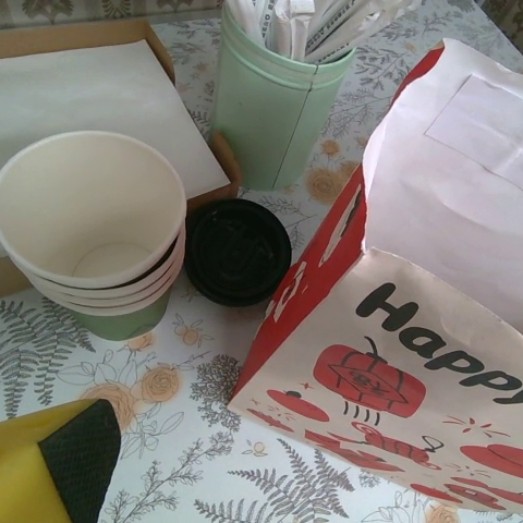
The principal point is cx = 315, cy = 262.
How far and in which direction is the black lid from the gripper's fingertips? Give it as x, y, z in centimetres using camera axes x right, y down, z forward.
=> (-6.9, -5.2, 27.8)
